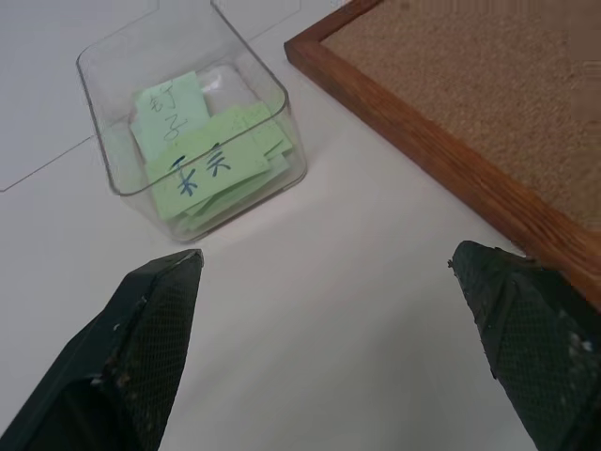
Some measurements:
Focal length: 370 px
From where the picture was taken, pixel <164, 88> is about 284 mm away.
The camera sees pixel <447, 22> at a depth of 250 mm.
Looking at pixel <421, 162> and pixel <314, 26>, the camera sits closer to pixel <421, 162>.
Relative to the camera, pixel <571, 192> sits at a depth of 172 mm.
